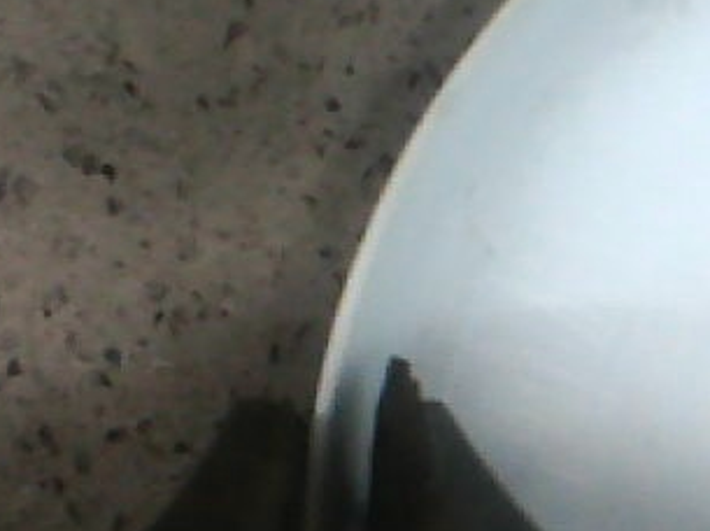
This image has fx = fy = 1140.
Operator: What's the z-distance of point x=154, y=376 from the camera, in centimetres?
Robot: Somewhere near 12.9 cm.
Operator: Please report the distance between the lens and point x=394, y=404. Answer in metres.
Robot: Roughly 0.119 m from the viewpoint.
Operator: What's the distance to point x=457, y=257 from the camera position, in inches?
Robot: The camera is 5.1 in from point x=457, y=257.
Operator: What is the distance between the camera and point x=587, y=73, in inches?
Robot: I'd say 5.2 in.
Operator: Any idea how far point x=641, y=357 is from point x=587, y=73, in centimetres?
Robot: Roughly 3.3 cm.
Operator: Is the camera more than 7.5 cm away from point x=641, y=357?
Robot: yes
